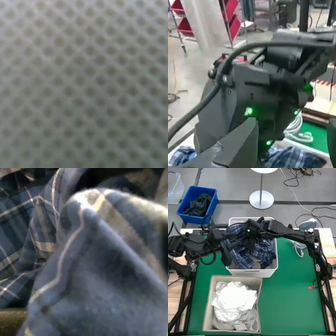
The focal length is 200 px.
The distance from the camera to the shirt at (291, 167) is 0.39 meters.
Looking through the camera, the spot at (260, 99) is about 0.20 meters away.
Measured in 3D, the distance from the shirt at (291, 167) to the spot at (207, 50) is 3.35 meters.
The distance between the lens and the spot at (183, 2) is 3.25 meters.
